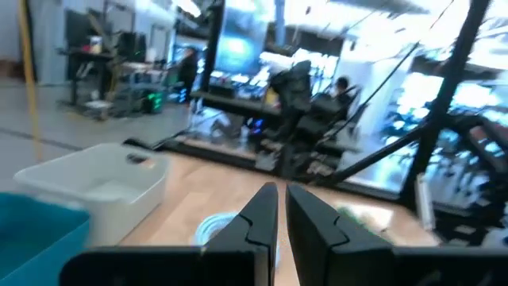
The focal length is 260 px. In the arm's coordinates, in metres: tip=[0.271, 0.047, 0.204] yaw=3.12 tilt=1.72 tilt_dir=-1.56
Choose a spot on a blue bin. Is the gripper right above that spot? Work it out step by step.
Blue bin: pixel (43, 227)
Where the gripper would land: below the image
Offset right in the image ≈ -0.242 m
Offset up in the image ≈ 0.176 m
Image right, in the arm's axes = (cos(yaw), sin(yaw)) = (cos(3.12), sin(3.12)) = (-1.000, 0.022)
Image up, in the arm's axes = (-sin(yaw), cos(yaw)) = (-0.022, -1.000)
Move = offset right × image right + offset up × image up = -0.242 × (-1.000, 0.022) + 0.176 × (-0.022, -1.000) = (0.238, -0.181) m
New position = tip + move = (0.271, 0.047) + (0.238, -0.181) = (0.509, -0.134) m
Length of the move = √(0.238² + (-0.181)²) = 0.299 m
Lined up (within 0.02 m)? 0.299 ≥ 0.02, so no
